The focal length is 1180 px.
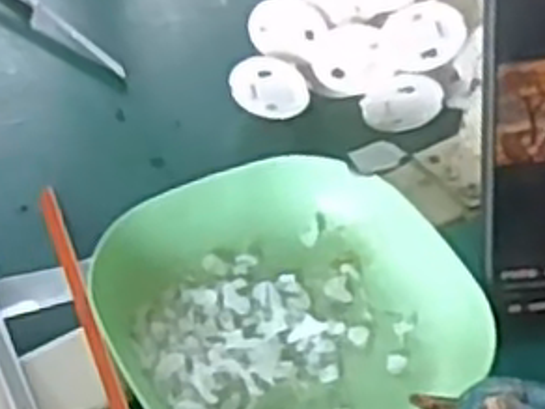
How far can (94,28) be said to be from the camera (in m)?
0.64

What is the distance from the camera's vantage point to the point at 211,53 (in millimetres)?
632

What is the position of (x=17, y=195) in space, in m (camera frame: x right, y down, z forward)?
(-0.120, -0.004, 0.547)

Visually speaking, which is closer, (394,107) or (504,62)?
(504,62)

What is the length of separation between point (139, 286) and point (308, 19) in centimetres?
16.7

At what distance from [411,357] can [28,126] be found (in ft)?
0.75

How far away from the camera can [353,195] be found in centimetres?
51.5

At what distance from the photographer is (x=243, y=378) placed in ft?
1.51

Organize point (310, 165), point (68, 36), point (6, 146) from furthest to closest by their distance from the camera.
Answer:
point (68, 36) → point (6, 146) → point (310, 165)

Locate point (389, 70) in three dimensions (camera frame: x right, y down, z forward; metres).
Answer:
(0.056, -0.065, 0.570)

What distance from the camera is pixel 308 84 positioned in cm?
57.6

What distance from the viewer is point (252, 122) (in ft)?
1.95

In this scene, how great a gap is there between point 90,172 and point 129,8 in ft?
0.44

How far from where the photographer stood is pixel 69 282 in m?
0.50

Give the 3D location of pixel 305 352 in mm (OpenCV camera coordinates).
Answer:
(13, 59, 474)

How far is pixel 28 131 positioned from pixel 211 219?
12.9 centimetres

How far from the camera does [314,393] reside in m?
0.46

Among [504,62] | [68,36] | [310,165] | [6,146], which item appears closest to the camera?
[504,62]

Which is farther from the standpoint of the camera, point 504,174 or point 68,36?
point 68,36

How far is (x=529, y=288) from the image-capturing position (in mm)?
482

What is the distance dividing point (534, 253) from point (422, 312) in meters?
0.05

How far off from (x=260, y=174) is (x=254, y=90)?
0.08 m

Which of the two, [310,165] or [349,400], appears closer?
[349,400]
